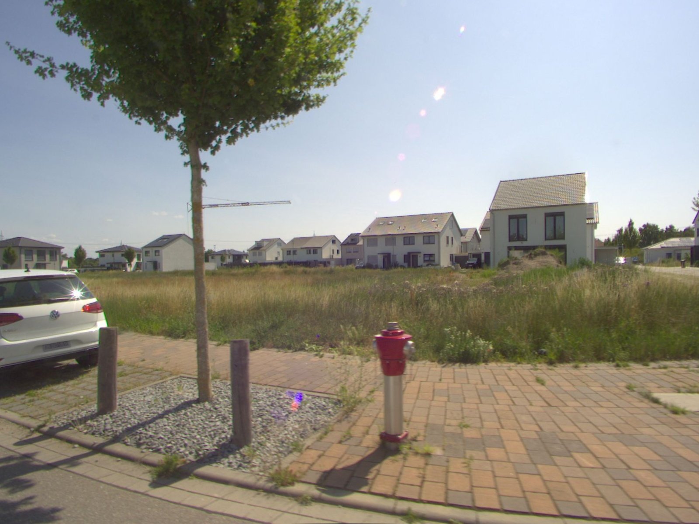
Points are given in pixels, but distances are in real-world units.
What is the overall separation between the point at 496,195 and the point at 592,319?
1518 inches

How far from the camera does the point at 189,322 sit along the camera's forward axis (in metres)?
8.83

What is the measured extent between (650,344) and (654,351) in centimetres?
10

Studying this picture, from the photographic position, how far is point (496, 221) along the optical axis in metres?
41.0

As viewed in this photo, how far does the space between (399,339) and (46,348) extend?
16.5 feet

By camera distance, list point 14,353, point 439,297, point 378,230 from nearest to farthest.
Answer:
point 14,353 → point 439,297 → point 378,230

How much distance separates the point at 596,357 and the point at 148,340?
774cm

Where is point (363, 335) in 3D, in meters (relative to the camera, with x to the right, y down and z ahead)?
(0.25, 1.30, 7.82)

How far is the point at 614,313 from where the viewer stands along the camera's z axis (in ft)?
23.4

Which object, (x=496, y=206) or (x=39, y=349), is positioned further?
(x=496, y=206)

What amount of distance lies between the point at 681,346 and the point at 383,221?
73459 millimetres

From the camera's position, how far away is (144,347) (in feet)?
24.7

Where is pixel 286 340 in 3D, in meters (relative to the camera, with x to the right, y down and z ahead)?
(-1.10, 1.31, 7.42)

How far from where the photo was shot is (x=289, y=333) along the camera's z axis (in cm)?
781

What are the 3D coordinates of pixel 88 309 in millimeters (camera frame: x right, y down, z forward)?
(-3623, 637, 5883)

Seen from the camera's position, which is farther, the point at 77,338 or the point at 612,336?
the point at 612,336

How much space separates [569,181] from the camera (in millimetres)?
41928

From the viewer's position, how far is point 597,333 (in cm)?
646

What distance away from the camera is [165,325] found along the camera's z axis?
9105 millimetres

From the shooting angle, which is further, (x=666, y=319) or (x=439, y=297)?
(x=439, y=297)

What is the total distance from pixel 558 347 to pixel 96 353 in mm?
6762

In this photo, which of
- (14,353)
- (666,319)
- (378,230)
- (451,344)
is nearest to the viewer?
(14,353)

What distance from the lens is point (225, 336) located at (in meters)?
8.18
